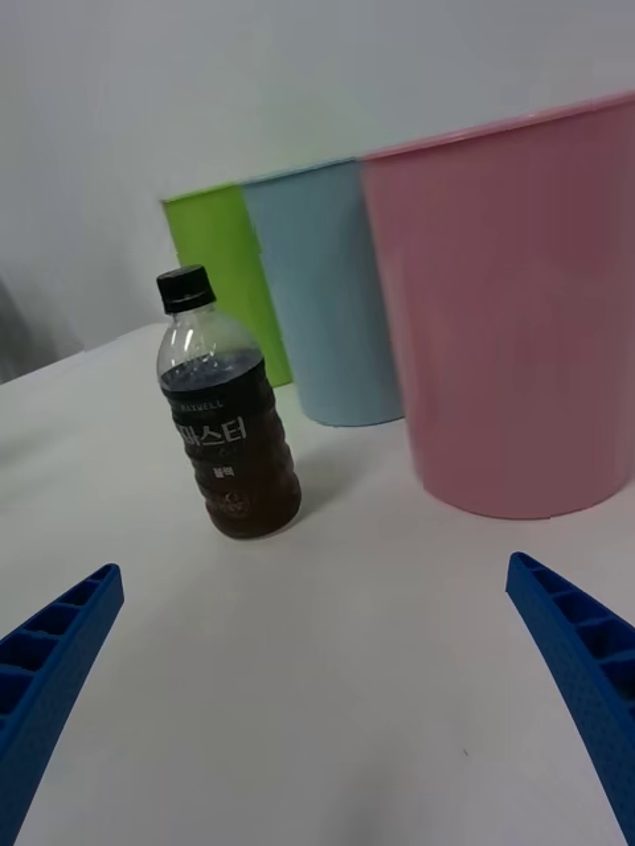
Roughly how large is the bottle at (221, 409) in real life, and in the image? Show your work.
Physical size ≈ 18.2 cm
Opposite edges: (181, 269), (259, 536)
Size in the image = √((259 − 181)² + (536 − 269)²) = 278 px
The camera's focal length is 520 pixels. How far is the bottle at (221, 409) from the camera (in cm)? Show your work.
Distance from the camera = focal length × physical size ÷ size in the image = 520 × 18.2 ÷ 278 = 34.0 cm
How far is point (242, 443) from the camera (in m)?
0.330
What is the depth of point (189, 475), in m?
0.469
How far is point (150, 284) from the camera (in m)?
0.998
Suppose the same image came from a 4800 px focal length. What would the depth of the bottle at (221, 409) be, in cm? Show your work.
Distance from the camera = focal length × physical size ÷ size in the image = 4800 × 18.2 ÷ 278 = 314.2 cm
